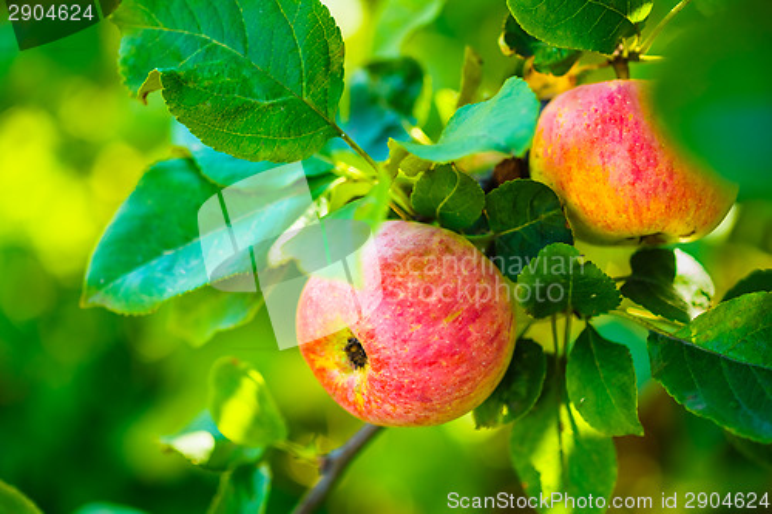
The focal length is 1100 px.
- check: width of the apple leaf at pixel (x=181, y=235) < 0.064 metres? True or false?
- True
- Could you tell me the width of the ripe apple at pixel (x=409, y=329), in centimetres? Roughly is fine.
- Around 6 centimetres across.
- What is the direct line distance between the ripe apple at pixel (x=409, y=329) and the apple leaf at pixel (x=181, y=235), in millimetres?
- ~97 millimetres
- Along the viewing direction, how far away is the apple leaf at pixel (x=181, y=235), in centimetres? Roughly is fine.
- It's roughly 36 centimetres from the lens.
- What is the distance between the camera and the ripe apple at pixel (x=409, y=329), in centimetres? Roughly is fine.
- Roughly 30 centimetres.
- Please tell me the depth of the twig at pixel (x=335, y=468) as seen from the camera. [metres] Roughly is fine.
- 0.41 metres from the camera.
